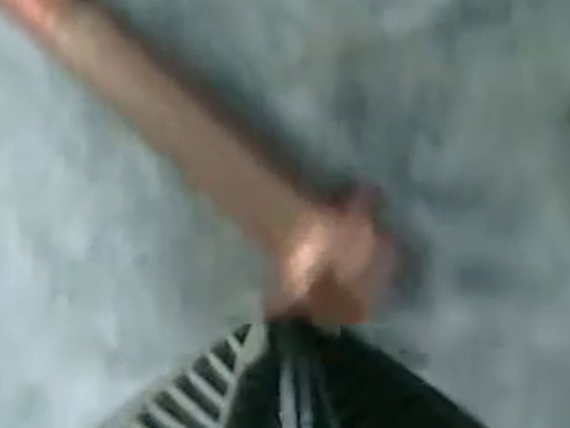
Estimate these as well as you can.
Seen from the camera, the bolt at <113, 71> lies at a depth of 11.3cm.
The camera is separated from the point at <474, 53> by 11.3cm.
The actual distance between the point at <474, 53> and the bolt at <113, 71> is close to 4.9cm.
